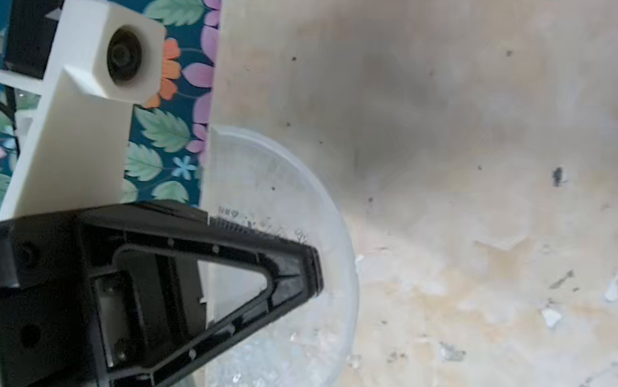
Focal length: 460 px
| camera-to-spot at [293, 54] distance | 34.9 centimeters |
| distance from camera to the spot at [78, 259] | 14.0 centimeters |
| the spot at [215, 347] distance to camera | 14.7 centimeters |
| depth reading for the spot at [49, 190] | 15.5 centimeters |
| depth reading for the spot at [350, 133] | 27.3 centimeters |
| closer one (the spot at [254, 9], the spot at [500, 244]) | the spot at [500, 244] |
